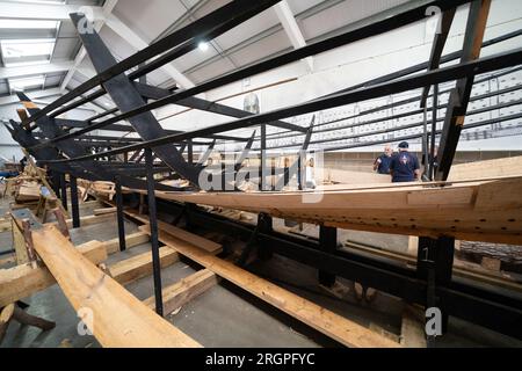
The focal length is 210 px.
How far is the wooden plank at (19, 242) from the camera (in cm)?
121.4
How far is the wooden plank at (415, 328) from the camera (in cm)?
112.6
